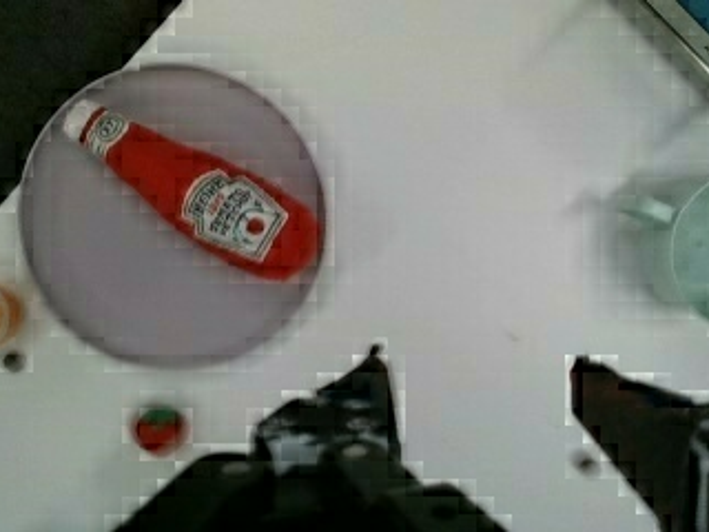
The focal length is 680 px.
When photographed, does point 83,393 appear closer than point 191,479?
No

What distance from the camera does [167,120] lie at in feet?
1.823

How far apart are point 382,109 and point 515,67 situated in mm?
117

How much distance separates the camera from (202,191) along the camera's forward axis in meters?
0.510

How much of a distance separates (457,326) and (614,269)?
0.142 m

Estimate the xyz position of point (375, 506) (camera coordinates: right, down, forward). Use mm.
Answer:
(3, 30, 87)

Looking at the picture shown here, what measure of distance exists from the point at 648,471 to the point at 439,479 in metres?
0.453

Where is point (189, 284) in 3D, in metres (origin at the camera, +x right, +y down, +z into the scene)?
(-0.136, 0.015, 0.562)

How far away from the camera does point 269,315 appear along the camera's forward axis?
562 mm

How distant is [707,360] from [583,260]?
0.443 feet

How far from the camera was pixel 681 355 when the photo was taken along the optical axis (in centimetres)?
58.1

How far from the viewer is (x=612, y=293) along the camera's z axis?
579 millimetres

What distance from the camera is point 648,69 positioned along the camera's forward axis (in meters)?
0.577

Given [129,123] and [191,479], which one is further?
[129,123]

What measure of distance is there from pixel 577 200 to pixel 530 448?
8.37 inches

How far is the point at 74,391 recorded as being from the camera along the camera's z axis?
56.7 cm

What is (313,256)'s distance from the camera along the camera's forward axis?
54.6cm

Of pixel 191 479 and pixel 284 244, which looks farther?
pixel 284 244

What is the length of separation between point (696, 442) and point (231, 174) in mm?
437

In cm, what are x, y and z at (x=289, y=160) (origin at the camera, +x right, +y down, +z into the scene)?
(-5.4, -8.6, 55.9)

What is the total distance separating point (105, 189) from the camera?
55.9cm
